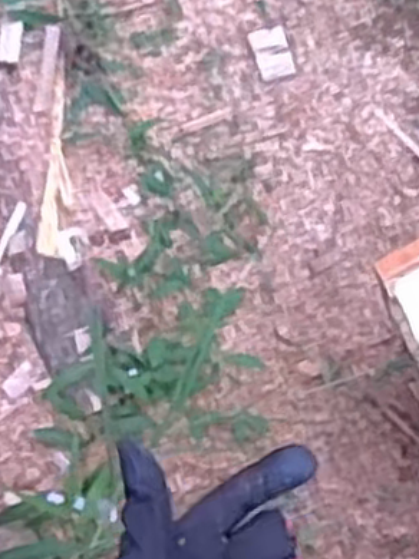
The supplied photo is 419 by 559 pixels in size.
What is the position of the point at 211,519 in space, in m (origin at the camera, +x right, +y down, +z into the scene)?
(0.001, 0.136, 0.568)

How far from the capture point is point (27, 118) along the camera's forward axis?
5.039 ft

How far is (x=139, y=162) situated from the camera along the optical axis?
156.6 cm

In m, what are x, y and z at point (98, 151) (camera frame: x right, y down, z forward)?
(-0.166, -0.192, 1.559)

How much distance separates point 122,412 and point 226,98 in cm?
55.7

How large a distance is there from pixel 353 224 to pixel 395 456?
0.374 m

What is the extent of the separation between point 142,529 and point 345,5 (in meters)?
1.306

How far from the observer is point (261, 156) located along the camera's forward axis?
1614 millimetres

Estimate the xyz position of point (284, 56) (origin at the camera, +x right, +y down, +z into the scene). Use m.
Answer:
(0.122, -0.356, 1.644)

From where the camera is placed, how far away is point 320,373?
1487 mm

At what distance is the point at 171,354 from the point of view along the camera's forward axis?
144.6 cm

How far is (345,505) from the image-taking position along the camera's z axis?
1.429 m

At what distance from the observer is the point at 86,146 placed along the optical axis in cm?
155.5

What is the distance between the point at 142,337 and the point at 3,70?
0.451 metres

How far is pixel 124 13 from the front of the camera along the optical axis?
5.514ft

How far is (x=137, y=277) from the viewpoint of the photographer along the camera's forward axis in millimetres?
1486
